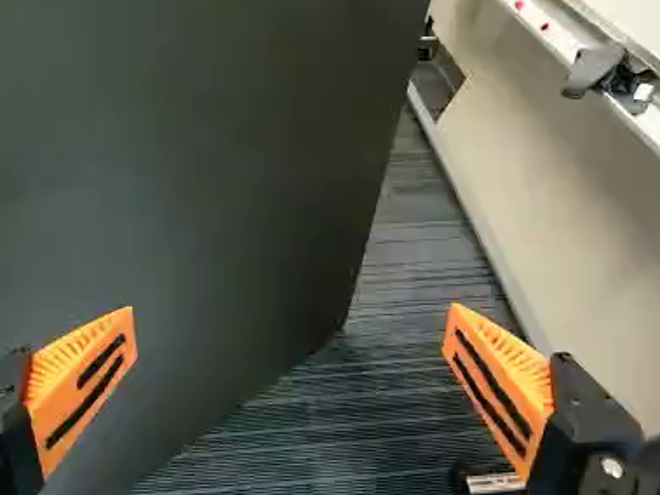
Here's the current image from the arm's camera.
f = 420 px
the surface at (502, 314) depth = 1.25 meters
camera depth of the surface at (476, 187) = 1.44 meters
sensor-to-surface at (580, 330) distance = 1.07 meters
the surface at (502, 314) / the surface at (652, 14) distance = 0.78 meters
